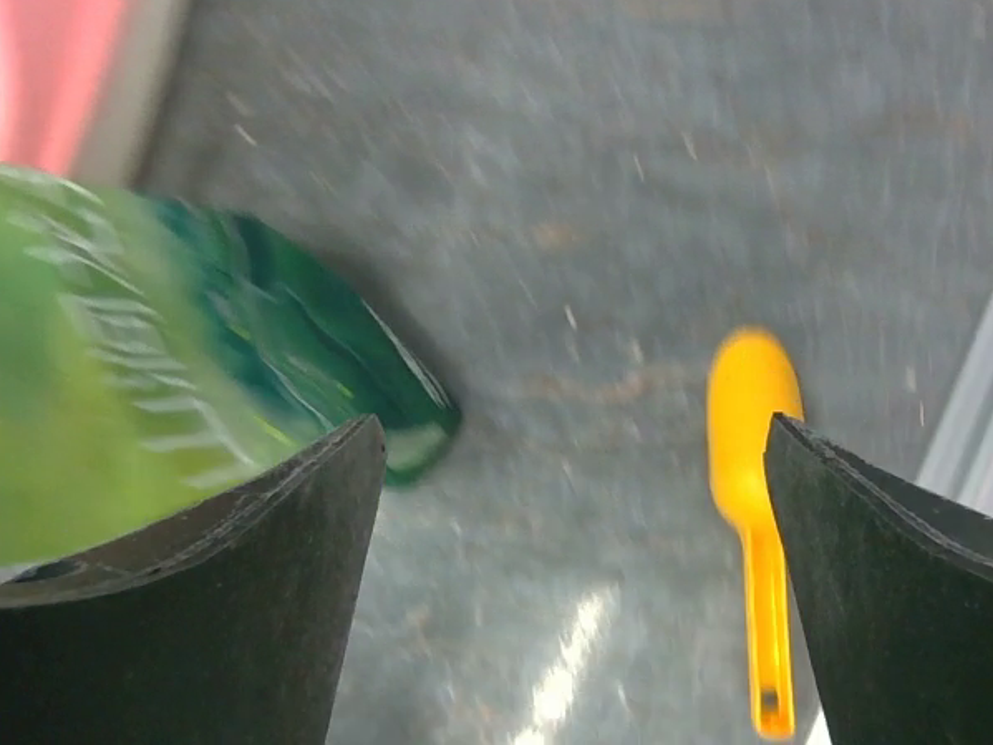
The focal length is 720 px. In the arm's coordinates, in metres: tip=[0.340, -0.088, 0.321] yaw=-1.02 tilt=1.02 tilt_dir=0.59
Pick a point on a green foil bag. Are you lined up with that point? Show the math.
Green foil bag: at (128, 345)
Going straight down, the gripper lands at: (614, 440)
Offset right in the image ~ -0.190 m
Offset up in the image ~ 0.039 m
Image right, in the arm's axes = (cos(yaw), sin(yaw)) = (cos(-1.02), sin(-1.02)) = (0.523, -0.852)
Image up, in the arm's axes = (-sin(yaw), cos(yaw)) = (0.852, 0.523)
Move = offset right * image right + offset up * image up = -0.190 * (0.523, -0.852) + 0.039 * (0.852, 0.523) = (-0.066, 0.182) m
New position = tip + move = (0.340, -0.088) + (-0.066, 0.182) = (0.274, 0.094) m
Distance to move = sqrt((-0.066)**2 + 0.182**2) = 0.194 m
Lined up (within 0.02 m)? 0.194 >= 0.02, so no
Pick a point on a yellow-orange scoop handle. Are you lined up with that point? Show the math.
Yellow-orange scoop handle: at (753, 387)
Going straight down, the gripper lands at: (614, 440)
Offset right in the image ~ 0.085 m
Offset up in the image ~ 0.031 m
Image right, in the arm's axes = (cos(yaw), sin(yaw)) = (cos(-1.02), sin(-1.02)) = (0.523, -0.852)
Image up, in the arm's axes = (-sin(yaw), cos(yaw)) = (0.852, 0.523)
Move = offset right * image right + offset up * image up = 0.085 * (0.523, -0.852) + 0.031 * (0.852, 0.523) = (0.071, -0.056) m
New position = tip + move = (0.340, -0.088) + (0.071, -0.056) = (0.411, -0.144) m
Distance to move = sqrt(0.071**2 + (-0.056)**2) = 0.090 m
Lined up (within 0.02 m)? 0.090 >= 0.02, so no
